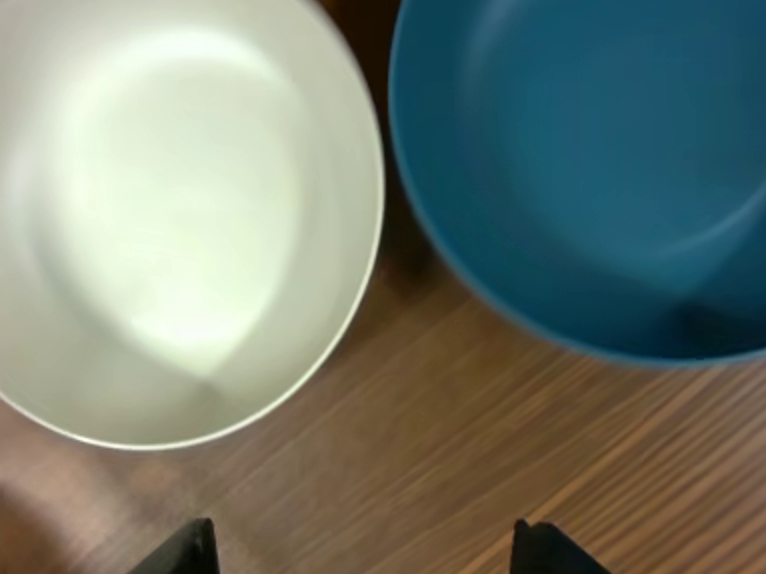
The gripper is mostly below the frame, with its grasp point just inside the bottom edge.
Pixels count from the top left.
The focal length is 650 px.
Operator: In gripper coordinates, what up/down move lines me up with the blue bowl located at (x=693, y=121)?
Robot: 3.2 centimetres up
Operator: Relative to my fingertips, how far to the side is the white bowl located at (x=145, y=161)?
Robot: 11.1 centimetres left
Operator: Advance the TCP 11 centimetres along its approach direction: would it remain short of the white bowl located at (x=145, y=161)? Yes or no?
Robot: yes
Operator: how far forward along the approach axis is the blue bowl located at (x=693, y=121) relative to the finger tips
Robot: 20.6 centimetres
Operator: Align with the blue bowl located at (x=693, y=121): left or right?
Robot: right
